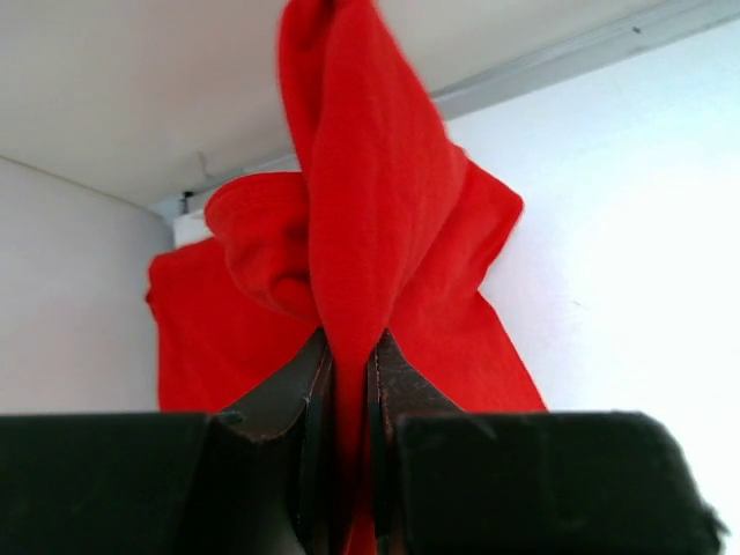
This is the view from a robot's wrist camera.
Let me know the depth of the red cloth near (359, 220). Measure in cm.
approximately 13.1 cm
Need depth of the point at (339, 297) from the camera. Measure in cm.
approximately 12.2 cm
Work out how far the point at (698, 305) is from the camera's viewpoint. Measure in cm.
approximately 30.2 cm
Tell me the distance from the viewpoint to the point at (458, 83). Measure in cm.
approximately 39.8 cm
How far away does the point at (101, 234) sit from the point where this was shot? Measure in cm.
approximately 47.1 cm
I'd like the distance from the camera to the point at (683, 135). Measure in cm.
approximately 32.3 cm
